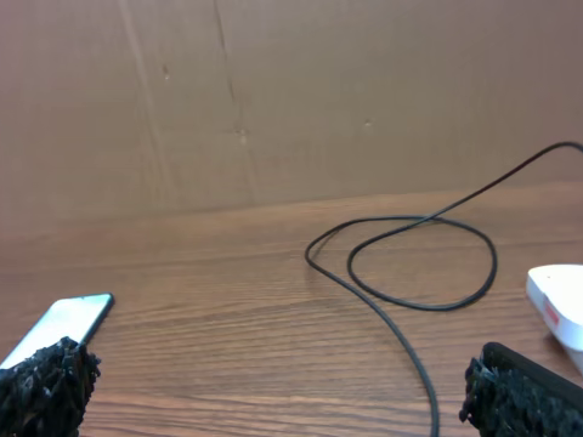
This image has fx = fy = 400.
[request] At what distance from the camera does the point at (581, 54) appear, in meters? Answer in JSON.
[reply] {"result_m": 0.497}
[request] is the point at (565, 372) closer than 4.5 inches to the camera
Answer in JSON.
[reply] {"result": false}
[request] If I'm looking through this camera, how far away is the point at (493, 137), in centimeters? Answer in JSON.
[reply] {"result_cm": 55.6}
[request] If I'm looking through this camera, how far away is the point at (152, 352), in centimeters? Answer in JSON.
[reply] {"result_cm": 37.1}
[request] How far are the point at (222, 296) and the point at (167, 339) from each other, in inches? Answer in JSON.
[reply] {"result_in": 3.0}
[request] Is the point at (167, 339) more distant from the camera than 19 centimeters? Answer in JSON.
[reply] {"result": true}
